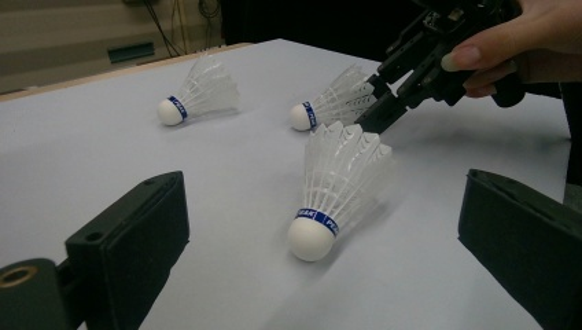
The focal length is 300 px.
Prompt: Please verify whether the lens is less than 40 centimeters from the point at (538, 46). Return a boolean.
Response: true

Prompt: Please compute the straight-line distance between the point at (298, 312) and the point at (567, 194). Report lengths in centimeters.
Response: roughly 24.2 centimeters

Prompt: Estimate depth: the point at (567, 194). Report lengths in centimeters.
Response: roughly 23.8 centimeters

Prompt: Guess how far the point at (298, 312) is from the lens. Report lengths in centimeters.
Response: roughly 14.7 centimeters

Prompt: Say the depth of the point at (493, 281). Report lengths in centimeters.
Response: roughly 16.2 centimeters

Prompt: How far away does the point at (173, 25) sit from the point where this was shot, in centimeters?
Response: roughly 148.5 centimeters

